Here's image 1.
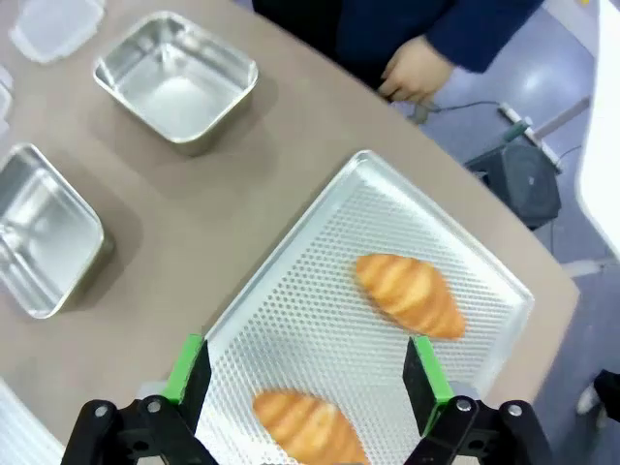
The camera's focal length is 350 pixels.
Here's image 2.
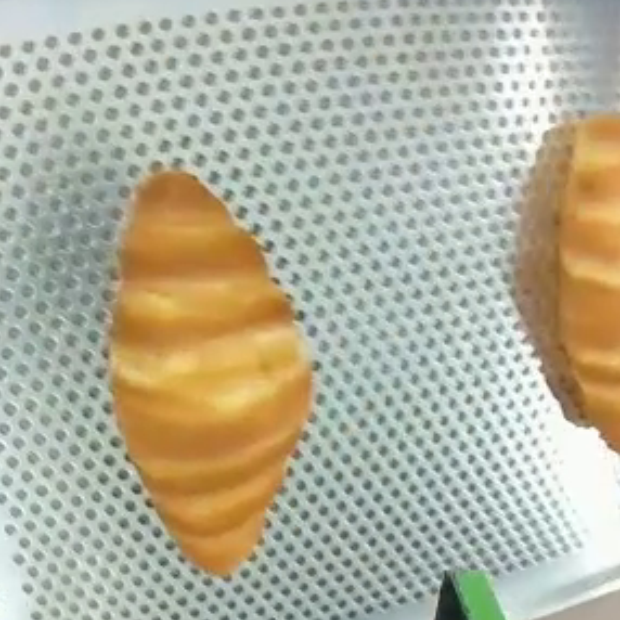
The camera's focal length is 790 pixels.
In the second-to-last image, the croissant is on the right.
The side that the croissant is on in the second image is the left.
